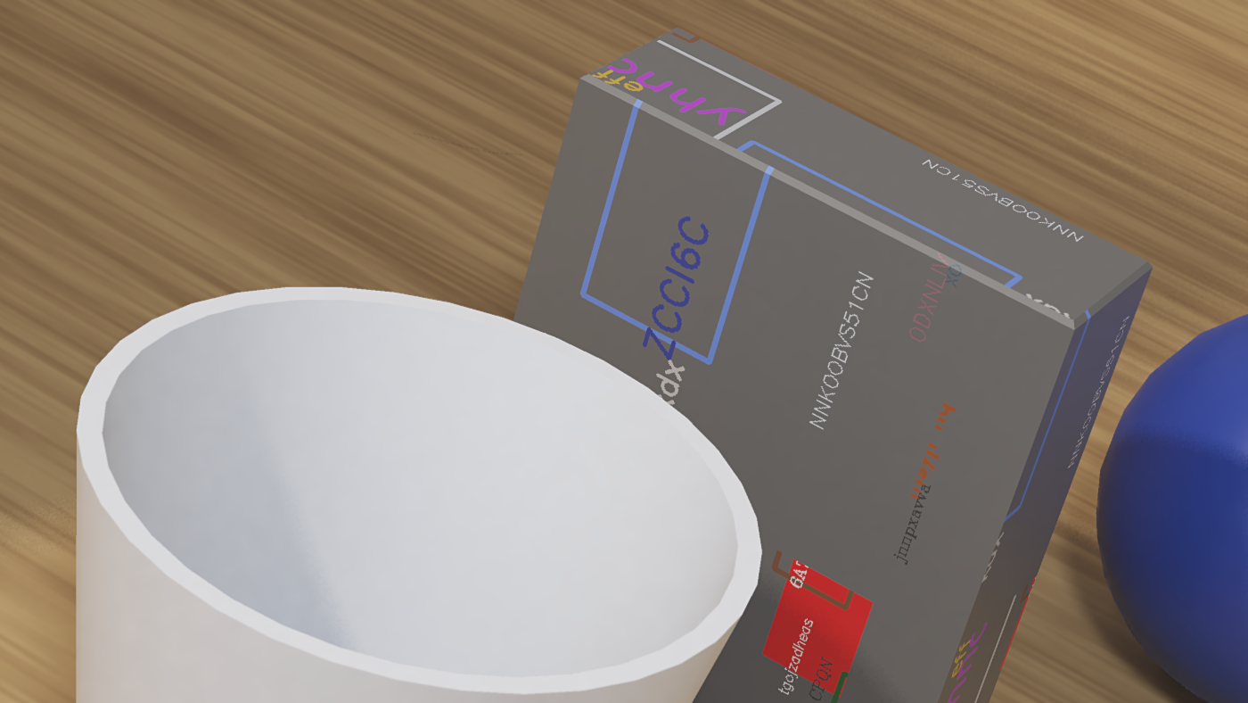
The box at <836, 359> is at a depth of forty-nine centimetres.
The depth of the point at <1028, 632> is fifty-eight centimetres.
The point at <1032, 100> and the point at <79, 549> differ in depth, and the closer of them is the point at <79, 549>.
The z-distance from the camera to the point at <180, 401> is forty-five centimetres.
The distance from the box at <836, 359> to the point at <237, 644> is twelve centimetres.
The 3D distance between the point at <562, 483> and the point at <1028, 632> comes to thirteen centimetres.
